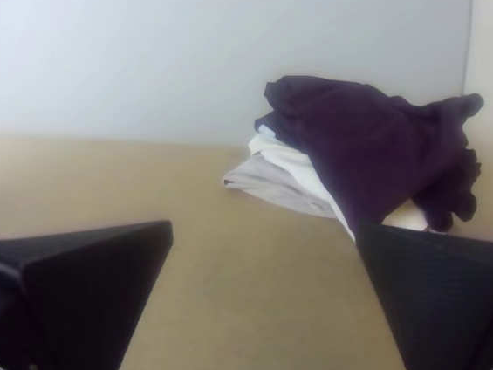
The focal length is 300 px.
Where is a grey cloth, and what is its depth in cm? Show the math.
Position in the image: (258, 177)
Endpoints: (277, 204), (288, 172)
Apparent size = √((288 − 277)² + (204 − 172)²) = 34 px
Physical size ≈ 4.4 cm
Distance = focal length × physical size ÷ apparent size = 300 × 4.4 ÷ 34 = 38.8 cm
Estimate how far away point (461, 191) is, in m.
0.254
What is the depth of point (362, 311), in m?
0.219
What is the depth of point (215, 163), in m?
0.491
